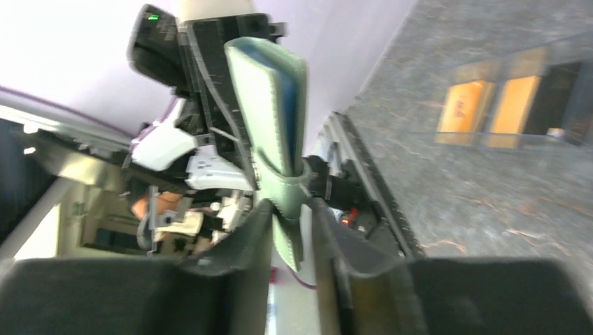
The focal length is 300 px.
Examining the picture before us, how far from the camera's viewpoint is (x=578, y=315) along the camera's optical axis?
0.030 meters

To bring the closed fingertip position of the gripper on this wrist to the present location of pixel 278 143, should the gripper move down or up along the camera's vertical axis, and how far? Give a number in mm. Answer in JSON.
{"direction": "up", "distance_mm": 27}

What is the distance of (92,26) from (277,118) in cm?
74.1

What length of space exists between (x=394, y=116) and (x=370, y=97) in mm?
123

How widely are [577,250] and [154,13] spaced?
0.438m

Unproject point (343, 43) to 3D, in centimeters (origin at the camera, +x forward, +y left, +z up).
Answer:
(72.8, -11.6, 30.3)

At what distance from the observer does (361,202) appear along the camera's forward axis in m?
0.572

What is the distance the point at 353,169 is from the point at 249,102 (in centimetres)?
53.4

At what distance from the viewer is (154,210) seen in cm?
77.4

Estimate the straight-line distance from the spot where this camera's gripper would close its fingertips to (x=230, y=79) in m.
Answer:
0.105

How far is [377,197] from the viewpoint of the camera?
55.0 centimetres

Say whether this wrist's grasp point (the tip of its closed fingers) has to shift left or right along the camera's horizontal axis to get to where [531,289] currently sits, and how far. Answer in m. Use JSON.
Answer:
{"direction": "right", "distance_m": 0.027}

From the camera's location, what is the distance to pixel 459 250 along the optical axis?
0.373 m

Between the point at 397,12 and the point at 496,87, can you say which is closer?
the point at 496,87

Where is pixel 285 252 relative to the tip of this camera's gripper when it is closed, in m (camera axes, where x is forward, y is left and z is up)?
(0.001, 0.004, -0.025)

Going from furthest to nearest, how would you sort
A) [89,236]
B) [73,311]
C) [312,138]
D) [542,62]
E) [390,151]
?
[89,236]
[312,138]
[390,151]
[542,62]
[73,311]

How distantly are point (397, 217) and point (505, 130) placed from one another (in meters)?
0.204

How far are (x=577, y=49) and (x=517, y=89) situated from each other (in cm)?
6.1

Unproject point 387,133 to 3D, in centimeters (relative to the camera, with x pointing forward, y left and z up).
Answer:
(58.4, -17.9, 6.8)

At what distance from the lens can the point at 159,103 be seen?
0.765 metres

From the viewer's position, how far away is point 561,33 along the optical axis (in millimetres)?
336

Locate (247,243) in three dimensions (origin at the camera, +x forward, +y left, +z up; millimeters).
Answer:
(92, 14, -23)

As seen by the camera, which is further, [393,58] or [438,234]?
[393,58]

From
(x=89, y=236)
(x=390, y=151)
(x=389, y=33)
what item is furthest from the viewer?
(x=89, y=236)

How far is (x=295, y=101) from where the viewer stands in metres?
0.109

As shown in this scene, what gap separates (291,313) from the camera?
722 mm

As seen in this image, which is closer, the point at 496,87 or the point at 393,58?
the point at 496,87
